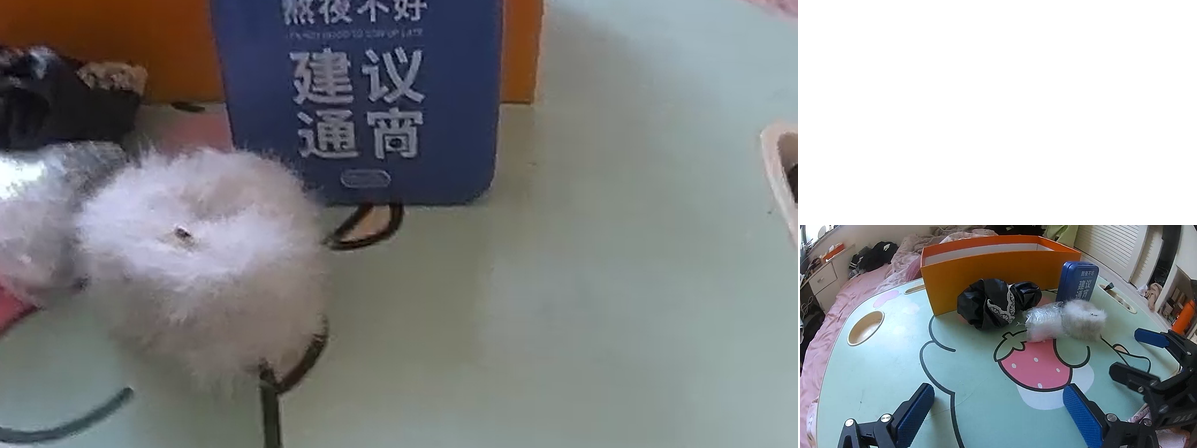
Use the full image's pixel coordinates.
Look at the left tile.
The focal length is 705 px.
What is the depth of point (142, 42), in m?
0.216
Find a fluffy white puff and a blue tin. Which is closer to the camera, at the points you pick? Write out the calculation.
Fluffy white puff: at (200, 257), depth ~ 12.9 cm
Blue tin: at (362, 74), depth ~ 15.6 cm
Depths: 12.9 < 15.6
Closer to the camera: fluffy white puff
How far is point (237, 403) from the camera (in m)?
0.141
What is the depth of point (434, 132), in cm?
16.4
